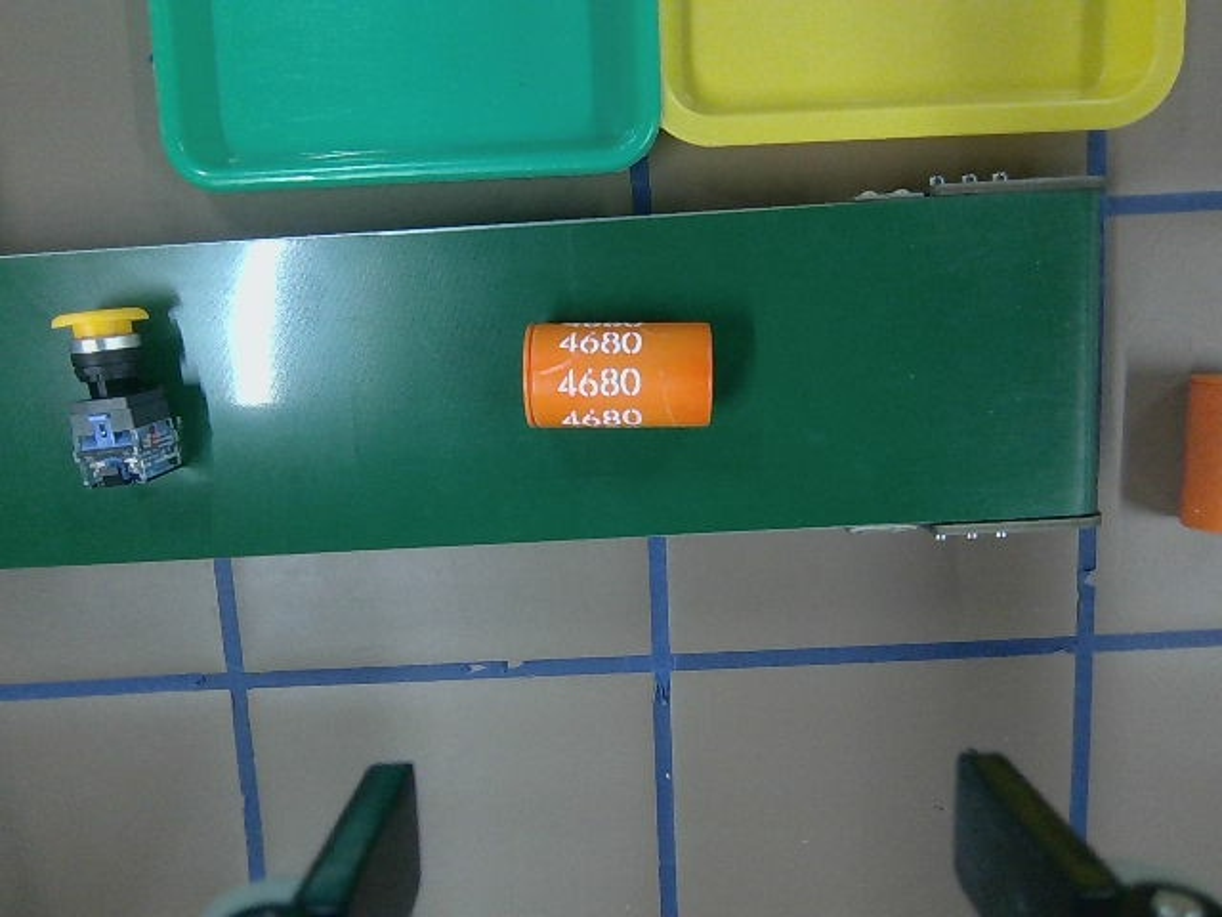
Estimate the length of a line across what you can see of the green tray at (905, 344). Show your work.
Actual span ≈ 14.6 cm
Edges: (542, 225), (557, 538)
Apparent span = √((557 − 542)² + (538 − 225)²) = 313 px
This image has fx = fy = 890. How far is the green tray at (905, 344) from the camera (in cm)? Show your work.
Depth = focal length × actual span ÷ apparent span = 890 × 14.6 ÷ 313 = 41.5 cm
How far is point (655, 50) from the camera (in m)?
0.430
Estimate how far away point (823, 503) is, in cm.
41.9
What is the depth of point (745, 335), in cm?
41.1
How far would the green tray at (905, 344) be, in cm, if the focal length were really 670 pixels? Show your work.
Depth = focal length × actual span ÷ apparent span = 670 × 14.6 ÷ 313 = 31.3 cm
